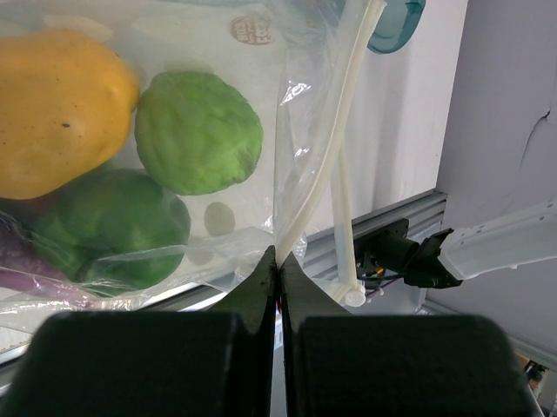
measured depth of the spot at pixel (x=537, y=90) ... 63.5 centimeters
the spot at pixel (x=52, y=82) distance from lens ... 14.7 centimeters
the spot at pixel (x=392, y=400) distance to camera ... 2.9 centimeters
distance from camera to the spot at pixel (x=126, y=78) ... 17.0 centimeters
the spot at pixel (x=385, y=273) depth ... 65.6 centimeters
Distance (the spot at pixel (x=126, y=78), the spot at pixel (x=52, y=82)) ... 3.3 centimeters
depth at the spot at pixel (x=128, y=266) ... 19.4 centimeters
